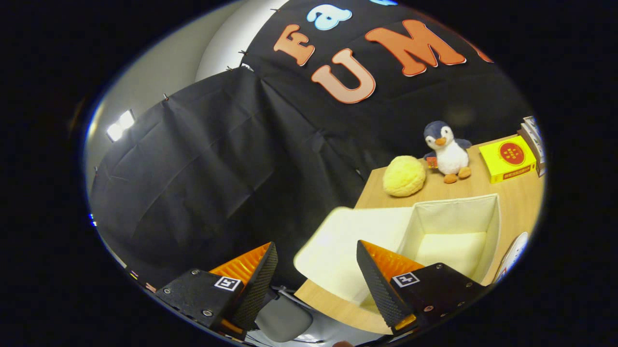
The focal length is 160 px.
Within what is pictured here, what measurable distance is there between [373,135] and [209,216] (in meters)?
0.99

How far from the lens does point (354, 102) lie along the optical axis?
720mm

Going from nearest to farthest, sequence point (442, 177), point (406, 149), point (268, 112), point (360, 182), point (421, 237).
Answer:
1. point (421, 237)
2. point (442, 177)
3. point (406, 149)
4. point (268, 112)
5. point (360, 182)

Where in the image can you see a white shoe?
[514,253]

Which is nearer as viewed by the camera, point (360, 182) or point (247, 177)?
point (247, 177)

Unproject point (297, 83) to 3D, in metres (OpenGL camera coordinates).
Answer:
(-0.101, 0.673, -0.788)

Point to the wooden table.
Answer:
(516, 198)

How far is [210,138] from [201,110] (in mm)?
229

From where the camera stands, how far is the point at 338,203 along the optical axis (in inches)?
40.11

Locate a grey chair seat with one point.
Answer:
[285,318]

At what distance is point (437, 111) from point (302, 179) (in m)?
0.85

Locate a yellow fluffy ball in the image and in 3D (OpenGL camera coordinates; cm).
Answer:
(404, 176), at (29.4, 1.4, -46.0)

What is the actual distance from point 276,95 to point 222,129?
0.45 m

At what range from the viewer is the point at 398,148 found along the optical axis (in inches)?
31.01

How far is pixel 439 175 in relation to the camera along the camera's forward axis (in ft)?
1.49

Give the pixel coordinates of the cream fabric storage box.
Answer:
(487, 226)

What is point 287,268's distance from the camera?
81.2 cm

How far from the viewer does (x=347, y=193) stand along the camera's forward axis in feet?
3.40

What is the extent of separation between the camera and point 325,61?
22.85 inches

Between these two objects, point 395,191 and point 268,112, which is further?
point 268,112

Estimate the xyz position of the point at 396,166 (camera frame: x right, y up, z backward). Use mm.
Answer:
(284, 51, -498)

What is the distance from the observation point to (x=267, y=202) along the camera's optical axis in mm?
808

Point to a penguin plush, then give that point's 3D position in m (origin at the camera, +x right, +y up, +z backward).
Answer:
(446, 151), at (0.419, 0.105, -0.363)
